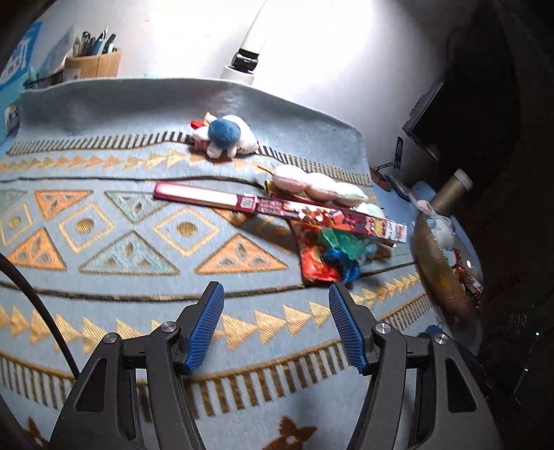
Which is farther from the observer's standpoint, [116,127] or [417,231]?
[417,231]

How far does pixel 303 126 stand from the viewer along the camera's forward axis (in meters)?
0.325

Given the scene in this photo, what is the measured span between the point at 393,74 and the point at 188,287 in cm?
53.7

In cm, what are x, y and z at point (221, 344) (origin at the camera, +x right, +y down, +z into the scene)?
(-3.8, 7.9, 13.2)

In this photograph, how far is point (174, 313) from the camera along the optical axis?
0.431ft

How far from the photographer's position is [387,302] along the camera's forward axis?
0.232m

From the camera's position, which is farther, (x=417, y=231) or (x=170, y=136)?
(x=417, y=231)

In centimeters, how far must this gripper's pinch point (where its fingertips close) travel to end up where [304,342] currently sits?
6.8

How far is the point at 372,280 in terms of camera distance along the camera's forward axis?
24.5 cm

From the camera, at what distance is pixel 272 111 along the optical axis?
0.282 meters

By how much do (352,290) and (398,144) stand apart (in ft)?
1.421

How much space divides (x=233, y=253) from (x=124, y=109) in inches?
9.28

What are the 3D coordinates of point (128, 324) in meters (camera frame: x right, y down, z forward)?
(-0.099, 0.063, 0.110)

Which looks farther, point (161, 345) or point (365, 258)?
point (365, 258)

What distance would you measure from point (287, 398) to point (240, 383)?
3.8 centimetres

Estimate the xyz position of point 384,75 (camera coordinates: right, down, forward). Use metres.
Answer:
(0.236, -0.337, 0.323)

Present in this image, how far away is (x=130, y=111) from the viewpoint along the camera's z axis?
196mm

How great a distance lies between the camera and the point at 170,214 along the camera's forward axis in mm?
182

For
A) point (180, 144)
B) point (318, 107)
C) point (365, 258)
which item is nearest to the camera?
point (180, 144)

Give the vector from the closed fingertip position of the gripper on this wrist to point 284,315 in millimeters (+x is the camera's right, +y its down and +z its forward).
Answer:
(8, 34, 38)

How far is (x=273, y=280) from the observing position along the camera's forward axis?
18.7 centimetres

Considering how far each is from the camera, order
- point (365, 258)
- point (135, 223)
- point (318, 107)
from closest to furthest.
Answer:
point (135, 223), point (365, 258), point (318, 107)

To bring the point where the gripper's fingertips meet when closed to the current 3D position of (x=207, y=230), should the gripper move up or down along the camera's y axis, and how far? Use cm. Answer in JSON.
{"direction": "up", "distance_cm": 3.6}

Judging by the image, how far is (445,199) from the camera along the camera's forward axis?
1.487 ft

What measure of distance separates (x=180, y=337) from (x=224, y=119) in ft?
0.708

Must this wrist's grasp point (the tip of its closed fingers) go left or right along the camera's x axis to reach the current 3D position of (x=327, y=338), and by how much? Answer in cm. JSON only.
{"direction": "right", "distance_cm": 4.7}

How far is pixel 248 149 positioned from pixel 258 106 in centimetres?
7.5
